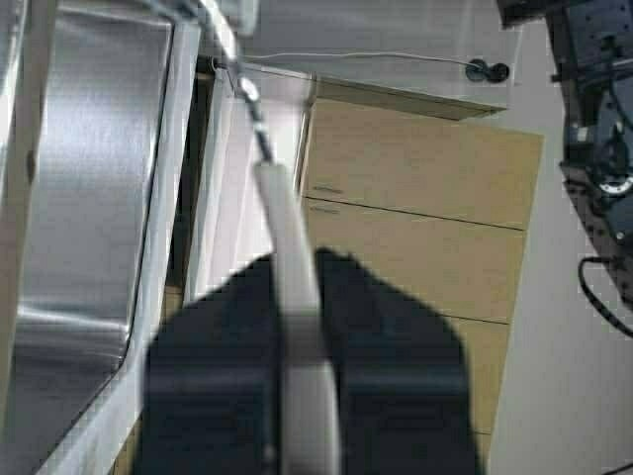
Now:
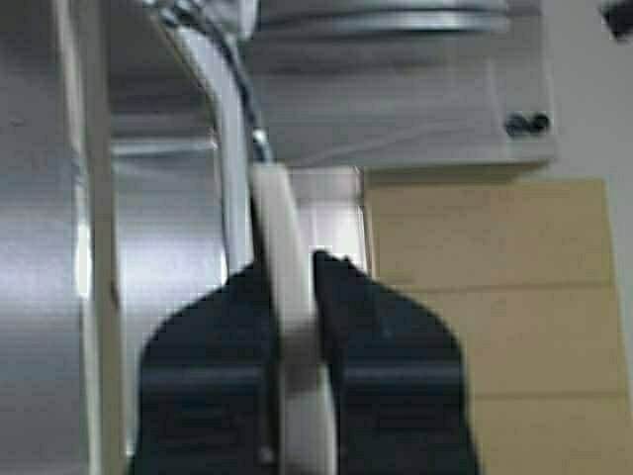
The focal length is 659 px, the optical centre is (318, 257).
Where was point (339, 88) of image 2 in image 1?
out of view
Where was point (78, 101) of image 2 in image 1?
out of view
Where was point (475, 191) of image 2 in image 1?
[421, 123]
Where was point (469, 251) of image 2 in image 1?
[400, 181]
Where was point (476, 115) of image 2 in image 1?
[441, 48]
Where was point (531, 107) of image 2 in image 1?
[493, 53]
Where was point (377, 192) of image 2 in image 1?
[324, 101]
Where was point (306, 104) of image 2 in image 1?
out of view
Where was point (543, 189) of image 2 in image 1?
[485, 137]
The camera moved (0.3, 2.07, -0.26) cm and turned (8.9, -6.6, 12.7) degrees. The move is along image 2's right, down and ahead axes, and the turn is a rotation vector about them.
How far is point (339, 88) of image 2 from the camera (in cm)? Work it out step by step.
In image 1: out of view, so can't triangulate
Depth by eye ≈ 194.3 cm
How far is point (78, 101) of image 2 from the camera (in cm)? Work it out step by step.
In image 1: out of view, so can't triangulate
Depth by eye ≈ 33.9 cm
